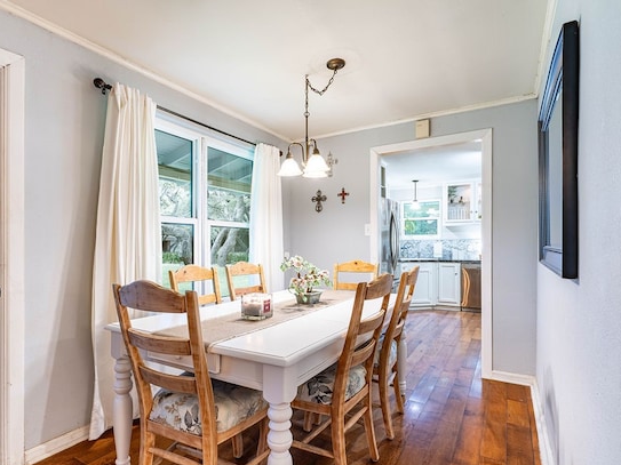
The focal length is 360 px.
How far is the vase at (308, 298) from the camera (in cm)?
226.4
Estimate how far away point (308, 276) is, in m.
2.268
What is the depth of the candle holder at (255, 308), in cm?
183.8
